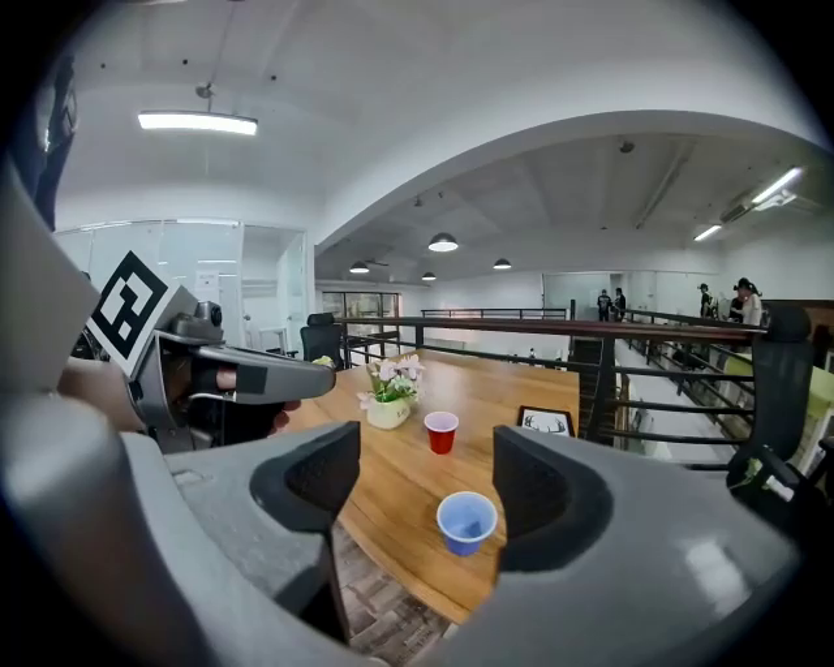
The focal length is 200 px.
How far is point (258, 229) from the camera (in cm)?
225.6
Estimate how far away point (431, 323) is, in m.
1.490
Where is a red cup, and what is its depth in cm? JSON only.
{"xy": [443, 431], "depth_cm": 38.1}
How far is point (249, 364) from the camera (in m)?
0.107
